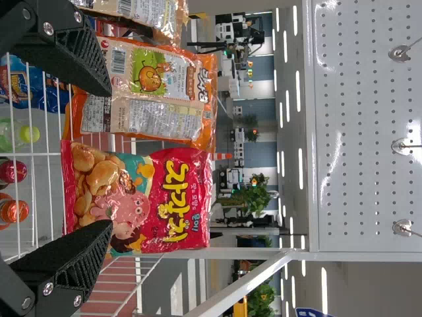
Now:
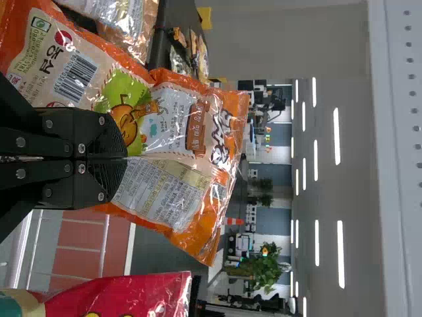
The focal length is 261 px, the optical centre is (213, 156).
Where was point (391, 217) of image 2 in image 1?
[311, 103]
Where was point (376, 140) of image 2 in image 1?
[304, 63]
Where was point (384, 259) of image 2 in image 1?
[307, 123]
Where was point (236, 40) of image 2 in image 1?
out of view
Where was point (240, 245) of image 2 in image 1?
[231, 178]
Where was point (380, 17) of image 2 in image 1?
out of view
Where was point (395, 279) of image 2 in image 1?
[311, 131]
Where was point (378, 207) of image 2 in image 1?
[305, 99]
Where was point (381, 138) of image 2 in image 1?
[307, 62]
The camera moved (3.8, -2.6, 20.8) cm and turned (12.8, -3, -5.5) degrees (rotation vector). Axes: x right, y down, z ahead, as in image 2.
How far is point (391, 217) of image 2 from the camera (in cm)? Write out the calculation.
Same point in image 1: (311, 103)
Lens distortion: small
Without the rotation = (311, 103) rotated by (-12.8, 3, 5.5) degrees = (327, 172)
Shift in x = 327 - 391 = -64 px
Pixels from centre = 327 - 213 = 114 px
Depth = (focal length × move right - pixels from centre × move ahead) / shift = (261 × 3.8 - 114 × 20.8) / (-64) = (991.8 - 2371.2) / (-64) = -1379.4 / (-64) = 21.6 cm
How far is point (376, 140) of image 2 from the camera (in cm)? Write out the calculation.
Same point in image 1: (304, 63)
Lens distortion: small
Without the rotation = (304, 63) rotated by (-12.8, 3, 5.5) degrees = (320, 133)
Shift in x = 320 - 376 = -56 px
Pixels from centre = 320 - 213 = 107 px
Depth = (focal length × move right - pixels from centre × move ahead) / shift = (261 × 3.8 - 107 × 20.8) / (-56) = (991.8 - 2225.6) / (-56) = -1233.8 / (-56) = 22.0 cm
